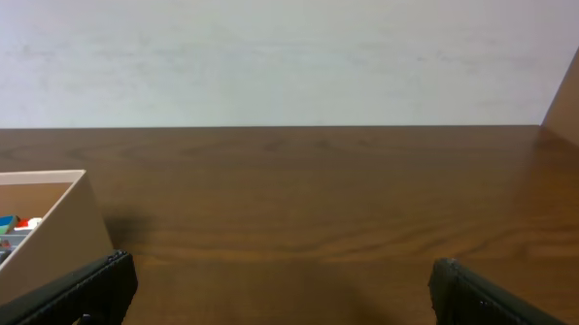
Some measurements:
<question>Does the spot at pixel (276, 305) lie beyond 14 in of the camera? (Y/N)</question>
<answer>N.</answer>
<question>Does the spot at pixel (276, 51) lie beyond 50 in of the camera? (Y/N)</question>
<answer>N.</answer>
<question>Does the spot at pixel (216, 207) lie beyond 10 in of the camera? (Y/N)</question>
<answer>Y.</answer>
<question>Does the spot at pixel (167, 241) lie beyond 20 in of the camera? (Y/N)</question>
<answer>N.</answer>
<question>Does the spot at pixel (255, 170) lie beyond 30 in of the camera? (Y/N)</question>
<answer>N.</answer>
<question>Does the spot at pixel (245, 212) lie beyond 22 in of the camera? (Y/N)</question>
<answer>N.</answer>
